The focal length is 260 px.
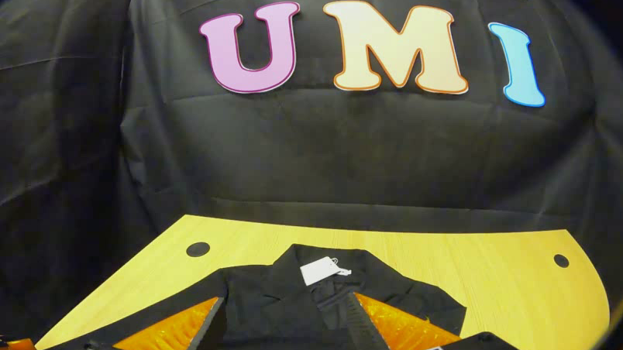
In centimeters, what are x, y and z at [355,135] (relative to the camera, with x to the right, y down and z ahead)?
(11.7, -12.3, 66.9)

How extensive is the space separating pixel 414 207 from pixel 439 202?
8.2 cm

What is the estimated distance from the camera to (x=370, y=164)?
690 millimetres

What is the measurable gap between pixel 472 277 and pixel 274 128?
2.067 ft

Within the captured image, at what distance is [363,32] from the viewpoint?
0.562 meters

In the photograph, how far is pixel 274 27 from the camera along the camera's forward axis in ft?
1.935

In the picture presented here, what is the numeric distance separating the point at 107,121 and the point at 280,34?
0.623 meters

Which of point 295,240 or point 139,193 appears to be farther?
point 139,193

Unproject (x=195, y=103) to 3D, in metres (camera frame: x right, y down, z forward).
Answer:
(-0.345, -0.265, 0.708)

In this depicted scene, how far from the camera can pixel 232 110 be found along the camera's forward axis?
70.0cm

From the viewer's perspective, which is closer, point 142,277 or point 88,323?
point 88,323

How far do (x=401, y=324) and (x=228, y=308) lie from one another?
12.47 inches

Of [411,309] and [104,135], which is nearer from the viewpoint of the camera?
[411,309]

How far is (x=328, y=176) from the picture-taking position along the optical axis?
72.5 cm

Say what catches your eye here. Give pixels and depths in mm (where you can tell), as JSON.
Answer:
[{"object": "wooden table", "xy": [510, 281]}, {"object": "single white tag", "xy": [320, 270], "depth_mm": 420}]

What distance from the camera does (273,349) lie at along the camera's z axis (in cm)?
24.5

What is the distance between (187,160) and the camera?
785mm

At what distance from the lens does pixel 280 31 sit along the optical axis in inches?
23.39
